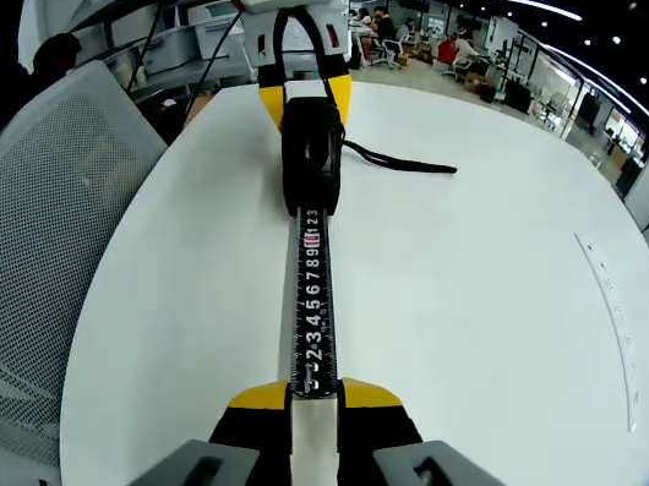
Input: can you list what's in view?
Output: tape measure, two grippers, white table, white ruler-like strip, grey mesh chair, office background
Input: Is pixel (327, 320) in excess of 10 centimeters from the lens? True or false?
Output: true
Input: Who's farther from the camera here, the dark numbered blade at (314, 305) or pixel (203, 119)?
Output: pixel (203, 119)
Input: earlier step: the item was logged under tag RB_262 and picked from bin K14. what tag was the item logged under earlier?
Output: it was logged under tag RB_262.
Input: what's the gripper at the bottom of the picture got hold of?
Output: it's got the free end of a black tape measure's blade between its yellow-tipped fingers.
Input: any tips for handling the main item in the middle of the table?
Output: keep a firm grip on both ends and let it retract slowly so the blade doesn't snap back.
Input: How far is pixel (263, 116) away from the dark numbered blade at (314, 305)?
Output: about 32.0 centimeters
